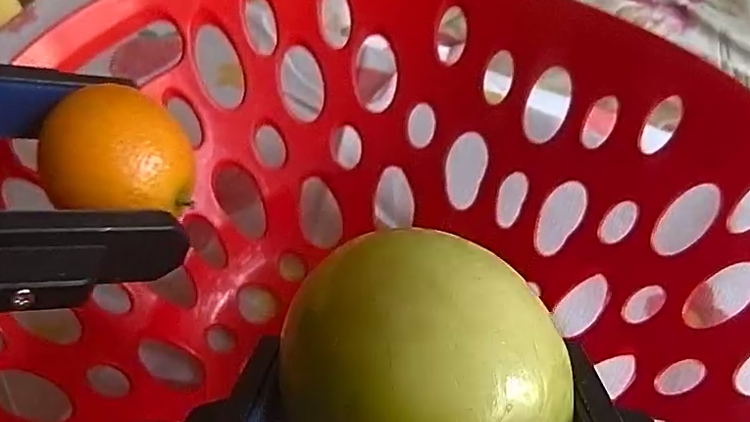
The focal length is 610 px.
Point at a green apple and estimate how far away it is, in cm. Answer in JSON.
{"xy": [426, 368], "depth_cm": 8.1}
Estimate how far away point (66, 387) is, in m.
0.144
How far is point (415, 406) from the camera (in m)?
0.079
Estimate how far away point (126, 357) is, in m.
0.168
